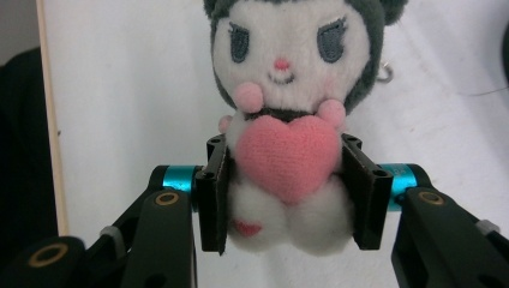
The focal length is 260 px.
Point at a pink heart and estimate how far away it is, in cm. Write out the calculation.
Pixel: (287, 153)
Opposite edges: (250, 126), (328, 176)
Span in the image = √((328 - 250)² + (176 - 126)²) = 93 px
Real span ≈ 2.9 cm
Distance = focal length × real span / span in the image = 260 × 2.9 / 93 = 8.1 cm
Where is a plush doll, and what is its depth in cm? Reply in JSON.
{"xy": [298, 47], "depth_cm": 7.6}
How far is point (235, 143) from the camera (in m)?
0.084
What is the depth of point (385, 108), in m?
0.175
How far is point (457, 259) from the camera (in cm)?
5.0
